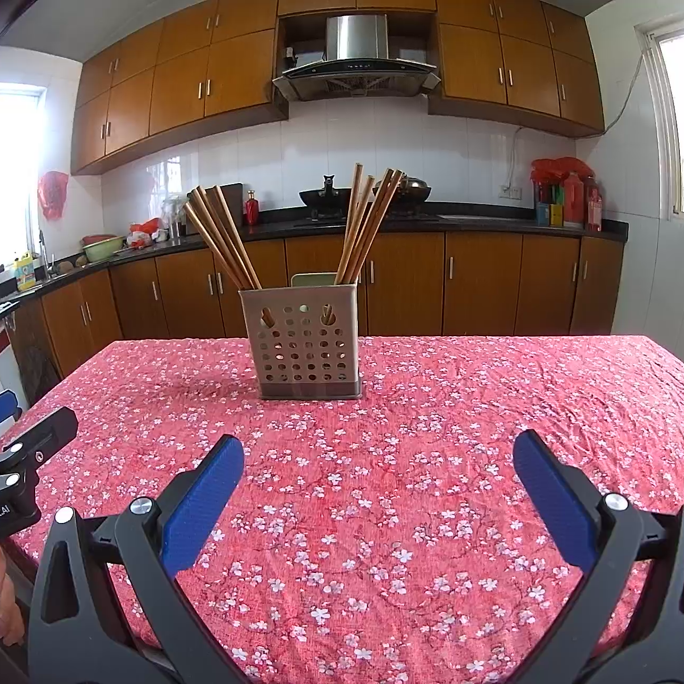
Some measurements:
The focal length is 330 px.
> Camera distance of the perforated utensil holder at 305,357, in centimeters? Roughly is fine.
About 38 cm.
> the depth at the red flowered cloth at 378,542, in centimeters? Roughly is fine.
About 22 cm.
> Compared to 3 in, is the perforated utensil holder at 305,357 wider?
Yes.
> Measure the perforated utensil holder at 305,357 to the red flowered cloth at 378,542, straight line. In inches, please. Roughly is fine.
About 9 in.
